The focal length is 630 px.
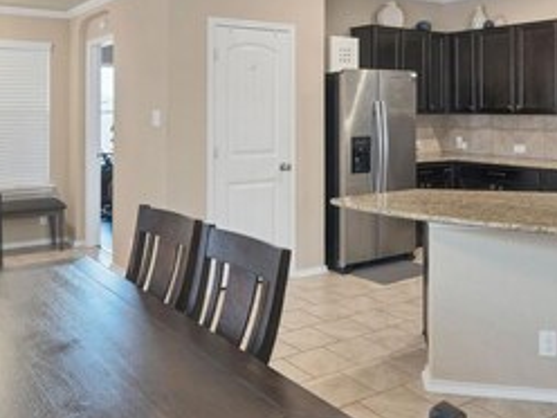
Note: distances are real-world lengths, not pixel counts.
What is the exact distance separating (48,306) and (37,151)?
4.45m

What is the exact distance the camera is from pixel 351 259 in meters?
5.40

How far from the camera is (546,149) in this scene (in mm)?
6123

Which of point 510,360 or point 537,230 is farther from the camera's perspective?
point 510,360

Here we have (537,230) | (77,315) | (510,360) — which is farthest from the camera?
(510,360)

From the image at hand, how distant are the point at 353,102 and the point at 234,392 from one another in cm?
400

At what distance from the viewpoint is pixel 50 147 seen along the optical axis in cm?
616

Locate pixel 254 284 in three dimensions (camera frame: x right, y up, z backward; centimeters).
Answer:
(-7, -20, -182)

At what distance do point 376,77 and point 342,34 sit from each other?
0.88 meters

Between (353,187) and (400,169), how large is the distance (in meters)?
0.52

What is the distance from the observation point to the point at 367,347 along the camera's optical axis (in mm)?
3821

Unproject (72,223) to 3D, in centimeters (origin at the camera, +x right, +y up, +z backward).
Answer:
(-207, -12, -635)

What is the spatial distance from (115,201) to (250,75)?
4.85ft

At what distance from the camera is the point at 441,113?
661 centimetres

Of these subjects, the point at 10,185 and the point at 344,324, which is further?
the point at 10,185

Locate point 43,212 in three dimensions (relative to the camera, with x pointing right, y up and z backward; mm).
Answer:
(-2186, -6, -5833)

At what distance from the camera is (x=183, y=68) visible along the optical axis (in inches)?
171

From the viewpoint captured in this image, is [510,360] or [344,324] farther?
[344,324]

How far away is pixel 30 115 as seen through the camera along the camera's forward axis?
5.99m

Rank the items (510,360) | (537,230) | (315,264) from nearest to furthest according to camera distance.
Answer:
(537,230), (510,360), (315,264)

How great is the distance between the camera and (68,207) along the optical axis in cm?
631

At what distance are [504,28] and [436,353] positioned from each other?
3.84m

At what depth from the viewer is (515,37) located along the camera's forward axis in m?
5.89
